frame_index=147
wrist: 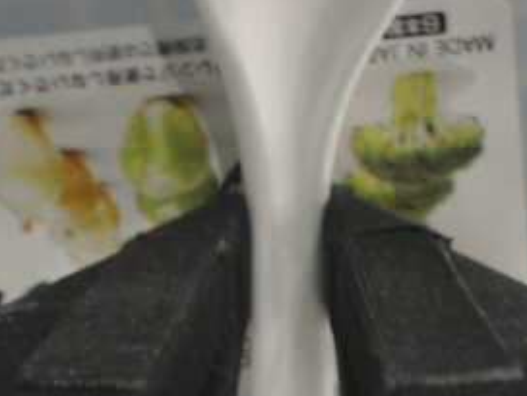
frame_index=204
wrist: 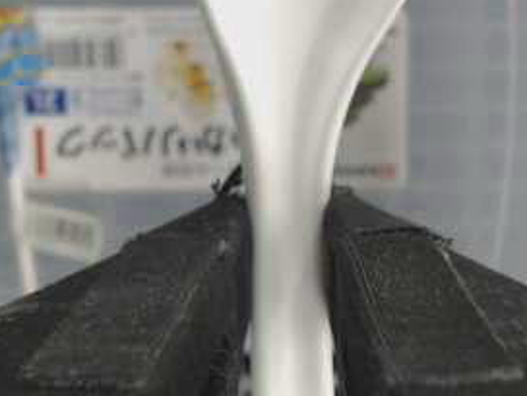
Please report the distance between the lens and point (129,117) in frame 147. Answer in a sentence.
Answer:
It's 16.9 centimeters away.
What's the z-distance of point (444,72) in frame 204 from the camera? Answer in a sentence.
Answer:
Its depth is about 36.1 centimeters.
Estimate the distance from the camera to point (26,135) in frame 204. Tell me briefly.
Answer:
Close to 36.4 centimeters.
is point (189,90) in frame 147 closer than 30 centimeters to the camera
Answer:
Yep.
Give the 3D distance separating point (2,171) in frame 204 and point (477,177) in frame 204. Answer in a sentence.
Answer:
They're about 14.1 centimeters apart.
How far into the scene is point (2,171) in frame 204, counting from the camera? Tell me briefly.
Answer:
Looks like 36.6 centimeters.
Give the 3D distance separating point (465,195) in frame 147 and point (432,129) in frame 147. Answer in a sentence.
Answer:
It's about 1.0 centimeters.
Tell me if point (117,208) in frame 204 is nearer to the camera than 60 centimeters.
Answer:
Yep.
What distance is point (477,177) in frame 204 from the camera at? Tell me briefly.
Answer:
Somewhere near 36.6 centimeters.
